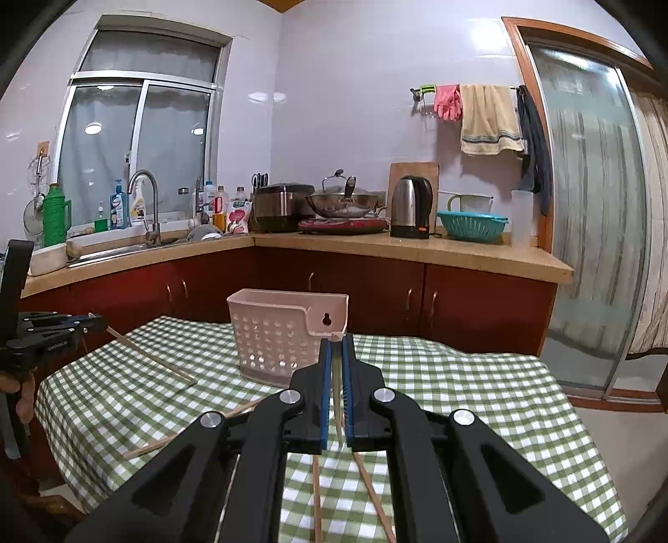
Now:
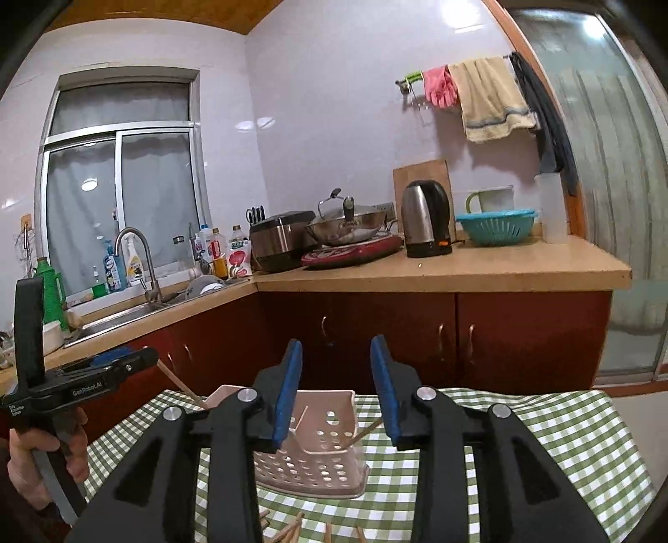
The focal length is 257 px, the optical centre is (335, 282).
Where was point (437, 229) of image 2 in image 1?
[419, 217]
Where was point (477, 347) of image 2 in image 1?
[437, 312]
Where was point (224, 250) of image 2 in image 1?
[225, 207]
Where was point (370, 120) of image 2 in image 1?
[380, 117]
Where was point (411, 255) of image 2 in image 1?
[394, 235]
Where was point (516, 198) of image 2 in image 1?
[494, 207]
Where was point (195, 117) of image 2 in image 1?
[219, 81]
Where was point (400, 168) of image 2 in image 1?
[397, 163]
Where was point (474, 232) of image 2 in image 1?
[450, 227]
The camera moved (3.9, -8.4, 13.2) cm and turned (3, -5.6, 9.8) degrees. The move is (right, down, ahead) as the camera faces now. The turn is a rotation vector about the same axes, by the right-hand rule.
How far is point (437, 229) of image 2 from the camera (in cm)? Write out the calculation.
Same point in image 1: (419, 217)
Lens distortion: too large to triangulate
Depth by eye ~ 68.6 cm
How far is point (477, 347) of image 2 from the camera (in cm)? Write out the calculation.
Same point in image 1: (437, 312)
Lens distortion: too large to triangulate
Depth by eye ~ 50.2 cm
